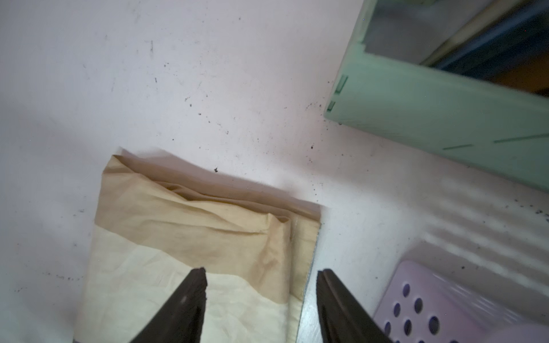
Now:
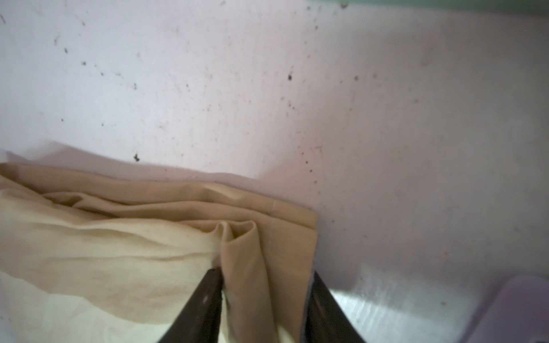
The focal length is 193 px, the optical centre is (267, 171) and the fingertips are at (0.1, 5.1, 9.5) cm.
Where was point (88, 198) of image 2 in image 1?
[185, 188]
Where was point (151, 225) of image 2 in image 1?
[228, 206]
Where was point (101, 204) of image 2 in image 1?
[194, 193]
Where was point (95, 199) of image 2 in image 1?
[189, 189]
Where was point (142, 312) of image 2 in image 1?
[203, 264]
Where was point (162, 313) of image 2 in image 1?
[215, 266]
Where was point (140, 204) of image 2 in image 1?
[219, 197]
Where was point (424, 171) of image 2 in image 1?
[369, 203]
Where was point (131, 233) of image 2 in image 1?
[212, 212]
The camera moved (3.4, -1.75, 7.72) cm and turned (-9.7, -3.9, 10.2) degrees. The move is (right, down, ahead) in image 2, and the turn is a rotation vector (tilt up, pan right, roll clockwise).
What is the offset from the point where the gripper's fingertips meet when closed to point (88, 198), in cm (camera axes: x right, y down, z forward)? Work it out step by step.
In image 1: (185, 188)
Lens distortion: small
Without the rotation = (185, 188) rotated by (9.7, 3.9, -10.2) degrees = (202, 168)
Shift in x = 202 - 88 = 114 px
Pixels from centre = 202 - 267 = -65 px
Depth = (focal length * move right - pixels from centre * move ahead) / shift = (193 * 3.4 - (-65) * 7.72) / 114 = (656.2 - (-501.8)) / 114 = 1158 / 114 = 10.2 cm
Right of the camera = (x - centre x) * depth / focal length = (88 - 267) * 10.2 / 193 = -9.5 cm
Down from the camera = (y - centre y) * depth / focal length = (198 - 171) * 10.2 / 193 = 1.4 cm
From the fingertips = (right, down, depth) - fingertips = (-9.5, 1.4, 10.2) - (0.1, 5.1, 9.5) = (-9.6, -3.7, 0.7) cm
Between the fingers? no
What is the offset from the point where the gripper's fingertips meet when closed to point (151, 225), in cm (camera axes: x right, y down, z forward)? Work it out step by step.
In image 1: (228, 206)
Lens distortion: small
Without the rotation = (228, 206) rotated by (9.7, 3.9, -10.2) degrees = (246, 178)
Shift in x = 246 - 151 = 95 px
Pixels from centre = 246 - 267 = -21 px
Depth = (focal length * move right - pixels from centre * move ahead) / shift = (193 * 3.4 - (-21) * 7.72) / 95 = (656.2 - (-162.12)) / 95 = 818.32 / 95 = 8.6 cm
Right of the camera ≈ -5.2 cm
Down from the camera ≈ 2.2 cm
From the fingertips = (right, down, depth) - fingertips = (-5.2, 2.2, 8.6) - (0.1, 5.1, 9.5) = (-5.3, -2.9, -0.9) cm
Between the fingers? no
